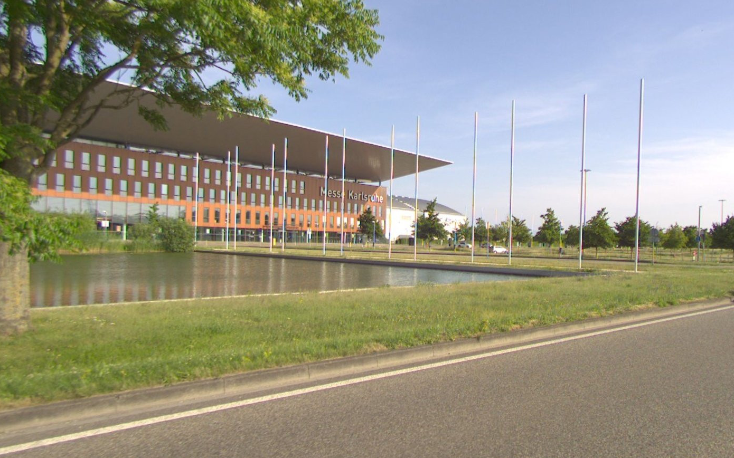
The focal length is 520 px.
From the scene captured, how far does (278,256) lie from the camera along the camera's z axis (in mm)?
53419

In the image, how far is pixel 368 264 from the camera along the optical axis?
45434 mm

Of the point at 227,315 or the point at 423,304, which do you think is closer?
the point at 227,315

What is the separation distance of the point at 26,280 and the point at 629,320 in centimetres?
1133

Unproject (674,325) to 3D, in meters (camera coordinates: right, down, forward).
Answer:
(5.85, 1.77, 9.59)

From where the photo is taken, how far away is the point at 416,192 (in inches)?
1758

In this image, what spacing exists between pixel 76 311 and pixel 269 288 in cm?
527

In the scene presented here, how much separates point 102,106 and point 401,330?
770 cm

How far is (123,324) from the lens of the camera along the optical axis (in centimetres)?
1039

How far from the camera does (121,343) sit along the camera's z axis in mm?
9166

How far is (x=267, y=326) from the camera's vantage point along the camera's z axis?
35.7 ft

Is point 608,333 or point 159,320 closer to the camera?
point 608,333

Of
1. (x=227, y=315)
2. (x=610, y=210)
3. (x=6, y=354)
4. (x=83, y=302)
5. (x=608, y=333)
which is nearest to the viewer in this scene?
(x=6, y=354)

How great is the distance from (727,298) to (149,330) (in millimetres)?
14871

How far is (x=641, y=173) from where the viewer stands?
3246 cm

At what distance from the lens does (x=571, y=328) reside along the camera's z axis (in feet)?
30.6

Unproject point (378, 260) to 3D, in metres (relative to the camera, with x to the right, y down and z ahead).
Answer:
(0.99, 2.60, 44.52)

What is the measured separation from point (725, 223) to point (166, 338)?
8880 cm

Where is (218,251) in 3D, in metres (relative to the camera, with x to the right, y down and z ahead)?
(-16.88, 2.56, 61.02)

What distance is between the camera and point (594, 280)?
22.7 metres

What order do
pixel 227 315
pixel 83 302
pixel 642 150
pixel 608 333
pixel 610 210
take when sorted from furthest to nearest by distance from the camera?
1. pixel 610 210
2. pixel 642 150
3. pixel 83 302
4. pixel 227 315
5. pixel 608 333

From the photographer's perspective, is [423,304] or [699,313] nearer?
[699,313]

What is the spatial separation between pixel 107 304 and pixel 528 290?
43.2 feet
